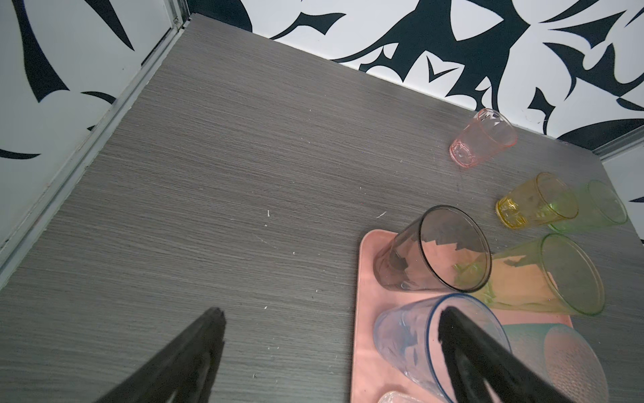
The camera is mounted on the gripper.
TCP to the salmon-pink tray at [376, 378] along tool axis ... 9.3 cm
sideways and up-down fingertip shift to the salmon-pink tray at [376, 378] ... Right 6.1 cm / down 23.6 cm
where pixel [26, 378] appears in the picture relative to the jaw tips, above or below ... Below
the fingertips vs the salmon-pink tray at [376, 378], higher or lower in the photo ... Higher
